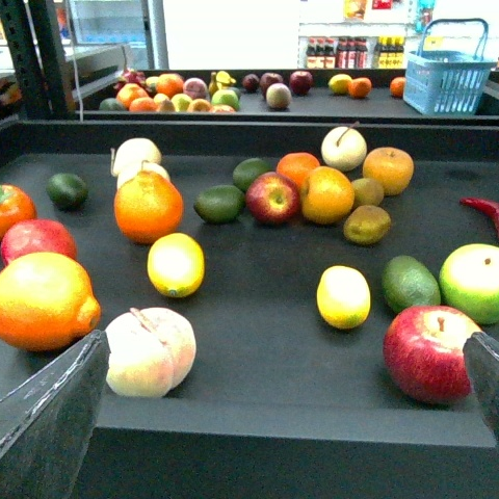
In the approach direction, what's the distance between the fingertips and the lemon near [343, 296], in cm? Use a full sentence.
Only counting the approach direction, the lemon near [343, 296] is forward of the fingertip plane by 27.0 cm.
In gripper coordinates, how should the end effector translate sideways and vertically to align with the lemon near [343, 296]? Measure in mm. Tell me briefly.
Shift 87 mm to the right and 180 mm down.
